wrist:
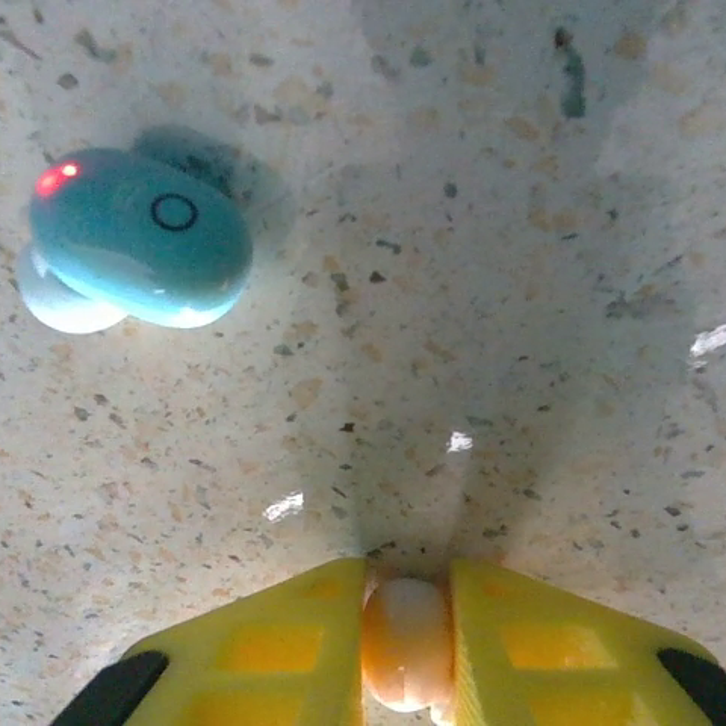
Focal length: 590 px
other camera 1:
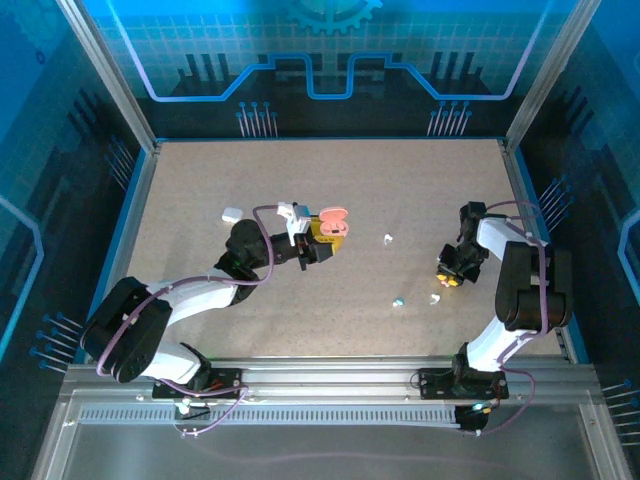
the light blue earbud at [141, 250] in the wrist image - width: 2.0 cm
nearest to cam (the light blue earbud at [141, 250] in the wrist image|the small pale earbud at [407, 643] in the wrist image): the light blue earbud
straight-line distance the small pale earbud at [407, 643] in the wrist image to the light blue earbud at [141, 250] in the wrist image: 6.2 cm
